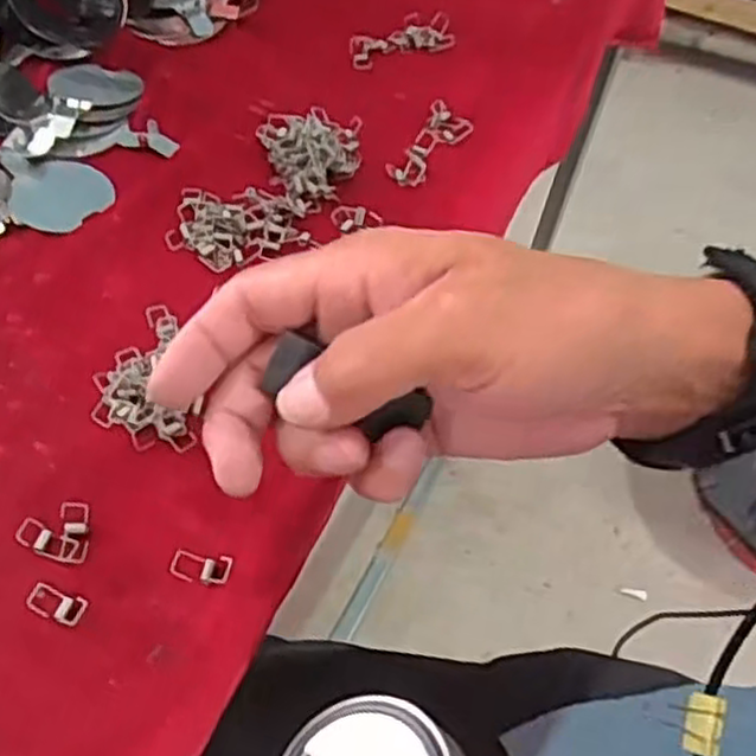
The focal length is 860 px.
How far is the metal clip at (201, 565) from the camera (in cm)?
33.2
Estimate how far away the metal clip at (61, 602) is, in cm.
32.4
